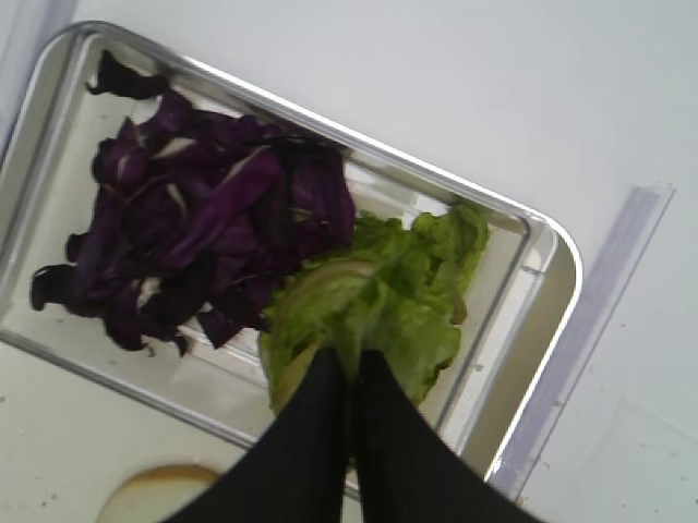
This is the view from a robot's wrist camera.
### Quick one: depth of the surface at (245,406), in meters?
Around 0.269 meters.

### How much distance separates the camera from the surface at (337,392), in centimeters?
Around 9.7 centimeters.

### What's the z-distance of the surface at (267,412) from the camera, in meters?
Around 0.269 meters.

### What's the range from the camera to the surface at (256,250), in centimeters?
Around 23.7 centimeters.

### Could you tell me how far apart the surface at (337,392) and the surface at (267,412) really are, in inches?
Around 7.3 inches.

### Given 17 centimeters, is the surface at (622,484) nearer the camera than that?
No.

